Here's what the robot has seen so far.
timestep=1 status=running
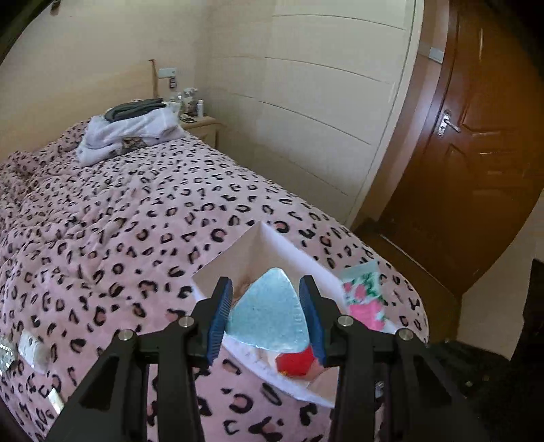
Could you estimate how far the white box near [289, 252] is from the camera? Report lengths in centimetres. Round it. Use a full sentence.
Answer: The white box near [289, 252] appears at a camera distance of 22 centimeters.
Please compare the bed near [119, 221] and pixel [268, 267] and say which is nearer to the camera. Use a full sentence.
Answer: Comparing the bed near [119, 221] with pixel [268, 267], the nearer to the camera is pixel [268, 267].
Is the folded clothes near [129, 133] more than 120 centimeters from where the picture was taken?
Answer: No
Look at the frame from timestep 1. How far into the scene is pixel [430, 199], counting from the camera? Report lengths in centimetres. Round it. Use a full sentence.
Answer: The estimated depth of pixel [430, 199] from the camera is 102 centimeters.
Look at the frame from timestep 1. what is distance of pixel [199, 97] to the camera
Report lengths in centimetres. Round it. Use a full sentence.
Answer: Looking through the camera, pixel [199, 97] is about 160 centimeters away.
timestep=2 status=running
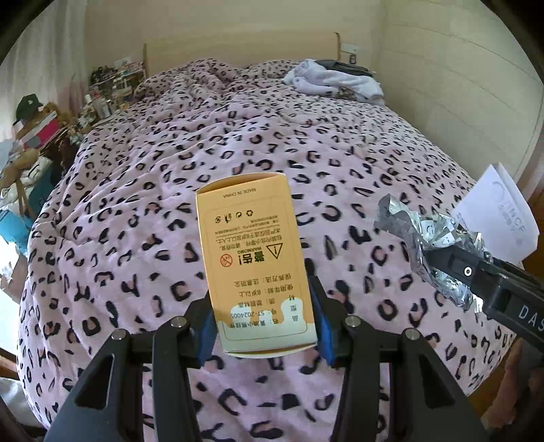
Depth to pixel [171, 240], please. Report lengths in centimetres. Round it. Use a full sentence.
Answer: The depth of pixel [171, 240] is 31 centimeters.
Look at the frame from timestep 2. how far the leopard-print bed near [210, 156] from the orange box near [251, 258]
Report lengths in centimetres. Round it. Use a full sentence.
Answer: A string stretched from the leopard-print bed near [210, 156] to the orange box near [251, 258] would measure 43 centimeters.
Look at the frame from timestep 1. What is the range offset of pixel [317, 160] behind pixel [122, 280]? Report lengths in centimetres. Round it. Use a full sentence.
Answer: Measured from the camera, pixel [317, 160] sits behind pixel [122, 280] by 74 centimeters.
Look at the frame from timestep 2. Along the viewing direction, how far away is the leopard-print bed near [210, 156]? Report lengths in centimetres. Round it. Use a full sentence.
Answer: The distance between the lens and the leopard-print bed near [210, 156] is 46 centimeters.
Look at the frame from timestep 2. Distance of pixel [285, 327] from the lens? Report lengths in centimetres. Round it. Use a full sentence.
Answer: Along the camera's viewing axis, pixel [285, 327] is 8 centimeters out.
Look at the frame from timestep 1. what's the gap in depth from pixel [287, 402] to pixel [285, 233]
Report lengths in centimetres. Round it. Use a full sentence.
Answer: Relative to the camera, pixel [285, 233] is deeper than pixel [287, 402] by 23 centimeters.
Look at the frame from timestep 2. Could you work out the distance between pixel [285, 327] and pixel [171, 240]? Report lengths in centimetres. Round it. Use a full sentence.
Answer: A straight line from pixel [285, 327] to pixel [171, 240] would be 28 centimeters long.
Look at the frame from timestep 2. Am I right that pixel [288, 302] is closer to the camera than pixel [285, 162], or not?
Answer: Yes
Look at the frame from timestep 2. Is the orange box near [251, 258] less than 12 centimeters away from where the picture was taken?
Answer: Yes
